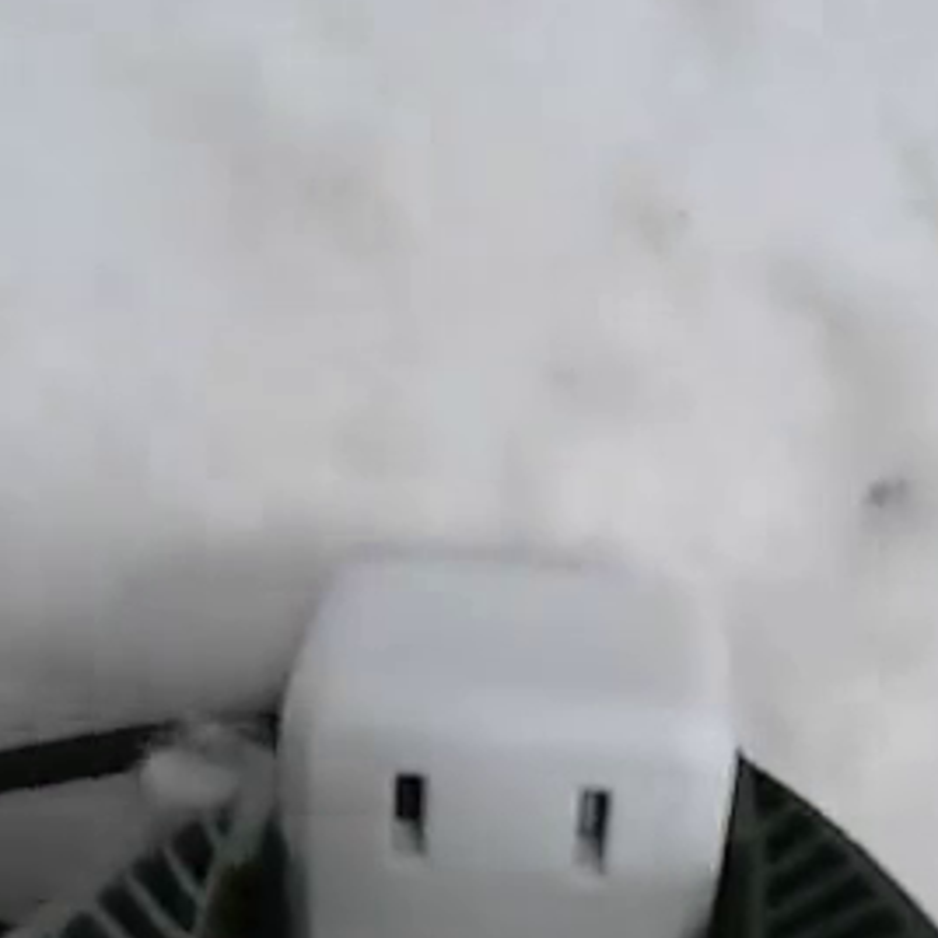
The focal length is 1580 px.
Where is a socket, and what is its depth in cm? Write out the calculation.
Pixel: (502, 922)
Edge pixels: (292, 887), (715, 887)
Apparent size = 715 - 292 = 423 px
True size ≈ 3.1 cm
Distance = focal length * true size / apparent size = 1580 * 3.1 / 423 = 11.6 cm
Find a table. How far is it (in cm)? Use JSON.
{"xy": [887, 117], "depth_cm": 11.9}
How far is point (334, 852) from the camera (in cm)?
11.6
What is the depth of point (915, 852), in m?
0.148
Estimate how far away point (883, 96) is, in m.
0.119
